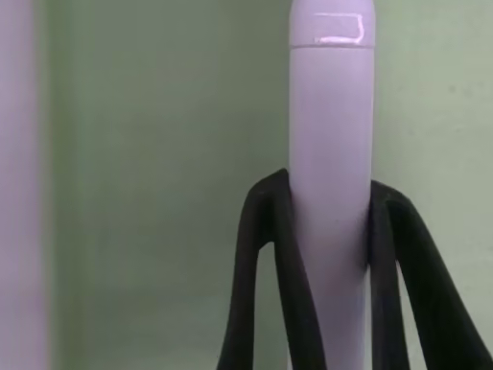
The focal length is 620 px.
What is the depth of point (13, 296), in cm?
15.8
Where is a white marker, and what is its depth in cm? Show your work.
Position in the image: (329, 116)
Edges: (290, 175), (370, 177)
Apparent span = sqrt((370 - 290)**2 + (177 - 175)**2) = 80 px
Real span ~ 1.9 cm
Distance = focal length * real span / apparent span = 620 * 1.9 / 80 = 14.7 cm
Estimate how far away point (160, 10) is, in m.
0.147
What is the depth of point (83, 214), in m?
0.154
